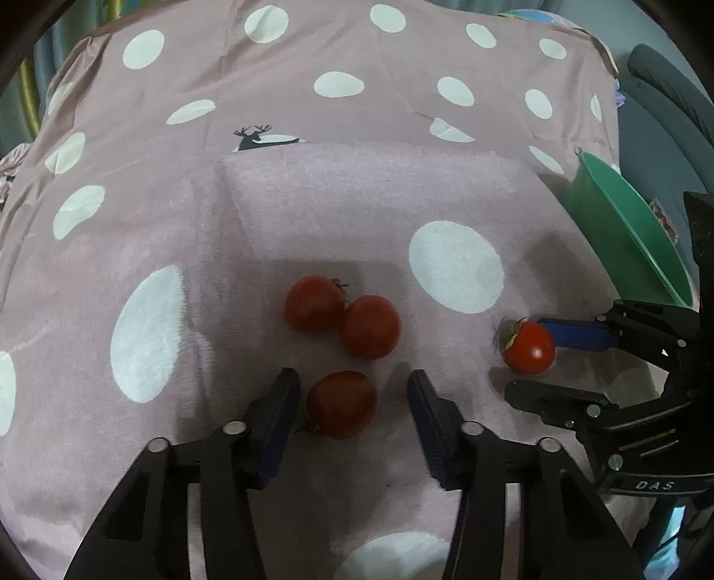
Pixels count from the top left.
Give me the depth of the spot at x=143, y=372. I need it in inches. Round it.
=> 4 in
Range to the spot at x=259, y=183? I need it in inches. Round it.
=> 6 in
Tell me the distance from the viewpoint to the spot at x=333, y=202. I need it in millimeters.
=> 167 mm
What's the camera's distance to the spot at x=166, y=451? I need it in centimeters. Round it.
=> 6 cm
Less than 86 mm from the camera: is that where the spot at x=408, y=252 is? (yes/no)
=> No
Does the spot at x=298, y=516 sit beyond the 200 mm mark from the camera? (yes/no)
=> No
